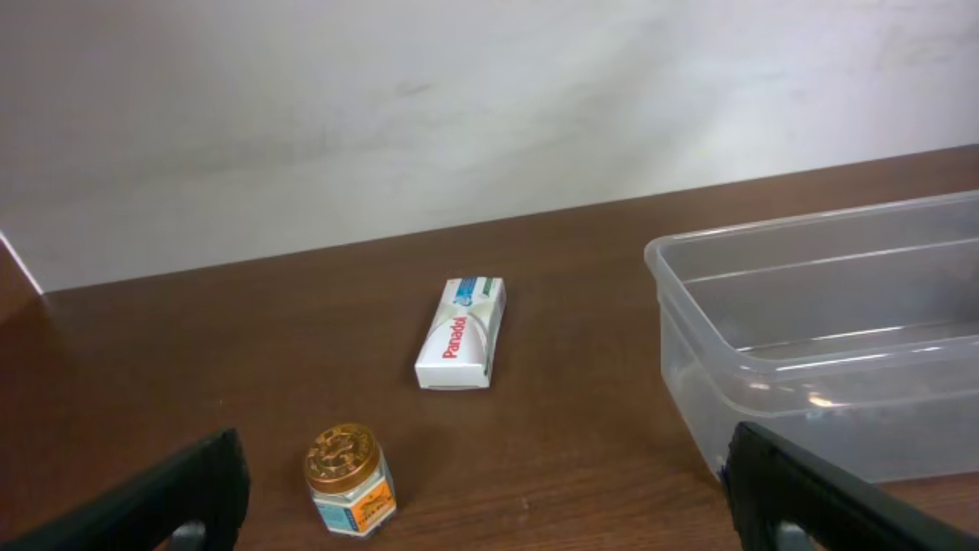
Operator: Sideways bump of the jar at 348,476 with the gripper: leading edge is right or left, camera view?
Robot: Left.
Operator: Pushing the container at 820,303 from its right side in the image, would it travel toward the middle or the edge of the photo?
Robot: The middle.
